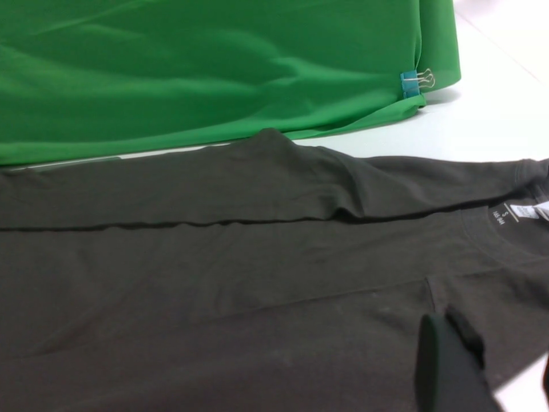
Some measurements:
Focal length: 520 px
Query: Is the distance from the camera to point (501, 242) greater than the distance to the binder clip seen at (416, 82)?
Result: No
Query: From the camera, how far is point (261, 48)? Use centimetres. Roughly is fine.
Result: Approximately 63 centimetres.
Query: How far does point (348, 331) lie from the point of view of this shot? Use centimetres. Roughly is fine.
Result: It's roughly 33 centimetres from the lens.
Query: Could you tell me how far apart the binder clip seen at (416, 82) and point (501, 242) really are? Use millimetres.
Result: Looks like 307 millimetres.
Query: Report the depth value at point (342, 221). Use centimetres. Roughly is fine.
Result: I'd say 45 centimetres.
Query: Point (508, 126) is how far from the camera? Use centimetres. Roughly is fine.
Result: About 55 centimetres from the camera.
